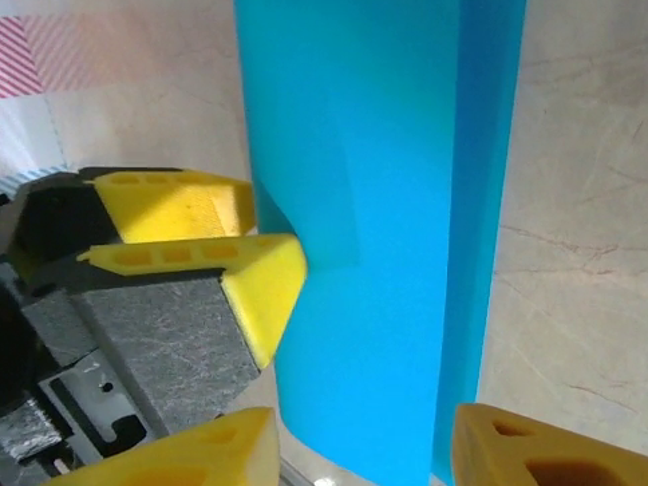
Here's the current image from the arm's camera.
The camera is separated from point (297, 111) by fifteen centimetres.
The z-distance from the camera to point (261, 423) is eight centimetres.
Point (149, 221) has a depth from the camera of twenty centimetres.
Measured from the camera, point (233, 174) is twenty-six centimetres away.
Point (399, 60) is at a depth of thirteen centimetres.
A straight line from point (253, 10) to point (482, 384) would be thirteen centimetres long.
